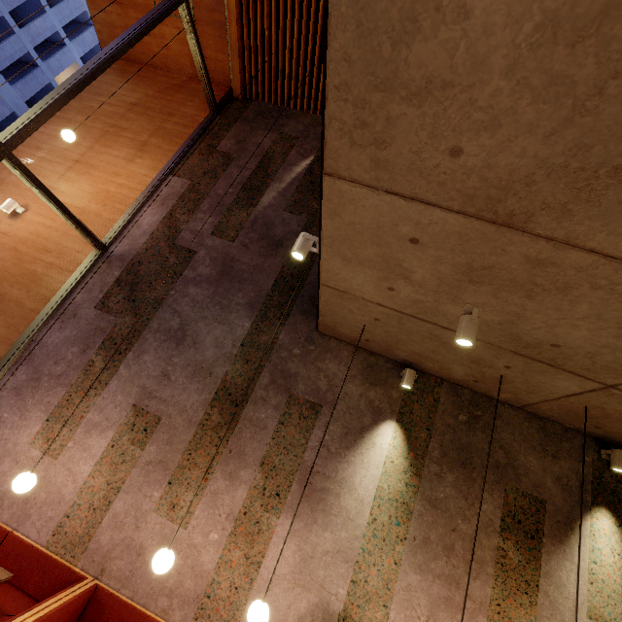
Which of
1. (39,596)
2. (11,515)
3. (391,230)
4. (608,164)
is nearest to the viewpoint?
(608,164)

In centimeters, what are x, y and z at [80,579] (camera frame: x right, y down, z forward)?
(-262, 305, 353)

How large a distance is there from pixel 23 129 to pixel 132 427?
398 centimetres

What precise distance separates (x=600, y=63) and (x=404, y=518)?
4370mm

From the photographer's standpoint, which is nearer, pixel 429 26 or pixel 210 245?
pixel 429 26

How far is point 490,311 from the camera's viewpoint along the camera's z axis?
2691 mm

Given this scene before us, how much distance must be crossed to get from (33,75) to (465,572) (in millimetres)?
35783

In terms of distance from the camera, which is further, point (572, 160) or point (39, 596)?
point (39, 596)

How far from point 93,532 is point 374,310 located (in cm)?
432

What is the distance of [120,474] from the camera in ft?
13.3

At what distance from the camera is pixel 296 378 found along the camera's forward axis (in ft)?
14.9

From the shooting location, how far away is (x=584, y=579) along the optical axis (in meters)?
3.56

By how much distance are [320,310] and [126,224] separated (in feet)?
13.7

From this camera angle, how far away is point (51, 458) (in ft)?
13.5

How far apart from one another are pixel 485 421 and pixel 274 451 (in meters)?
2.91

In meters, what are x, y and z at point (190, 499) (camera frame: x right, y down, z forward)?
(-1.53, 2.37, 3.92)

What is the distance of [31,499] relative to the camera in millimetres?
3938

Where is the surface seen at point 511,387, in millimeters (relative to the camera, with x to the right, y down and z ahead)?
(2477, 941, 3838)

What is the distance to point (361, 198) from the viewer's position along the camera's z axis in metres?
2.16

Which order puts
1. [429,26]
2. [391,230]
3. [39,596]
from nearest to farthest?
[429,26] → [391,230] → [39,596]

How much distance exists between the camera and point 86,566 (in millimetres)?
3650

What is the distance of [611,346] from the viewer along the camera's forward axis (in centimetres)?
247

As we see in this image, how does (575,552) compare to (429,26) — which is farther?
(575,552)
